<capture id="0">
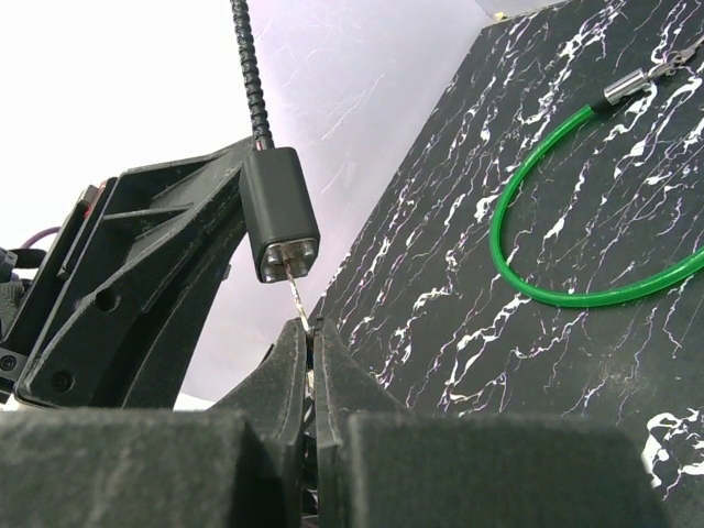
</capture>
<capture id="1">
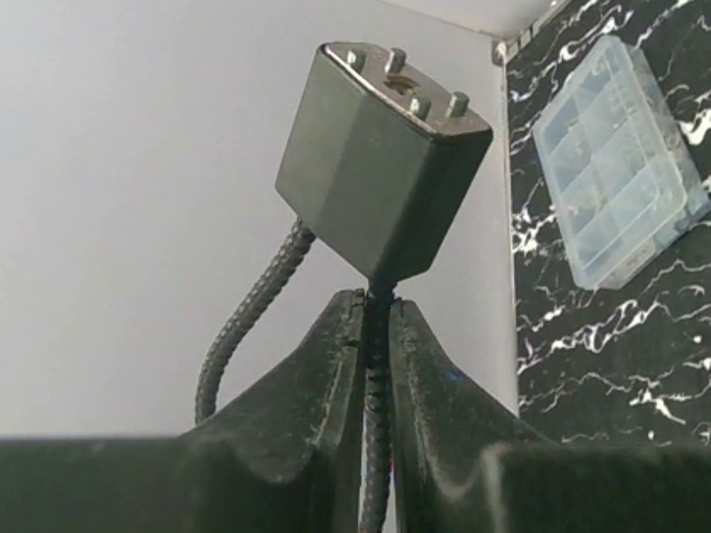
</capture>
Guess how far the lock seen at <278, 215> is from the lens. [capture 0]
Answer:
Depth: 139 millimeters.
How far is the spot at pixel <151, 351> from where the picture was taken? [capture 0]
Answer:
It's 182 millimeters away.
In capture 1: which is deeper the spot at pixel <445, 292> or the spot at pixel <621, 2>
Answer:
The spot at pixel <445, 292> is farther.
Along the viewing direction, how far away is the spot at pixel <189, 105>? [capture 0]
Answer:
Roughly 733 millimeters from the viewpoint.
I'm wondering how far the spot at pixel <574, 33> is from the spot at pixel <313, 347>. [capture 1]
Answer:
The distance is about 760 millimeters.
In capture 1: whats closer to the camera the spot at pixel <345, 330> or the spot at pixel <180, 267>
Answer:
I'd say the spot at pixel <345, 330>.
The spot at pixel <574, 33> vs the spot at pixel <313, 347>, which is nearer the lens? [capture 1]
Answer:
It's the spot at pixel <313, 347>.
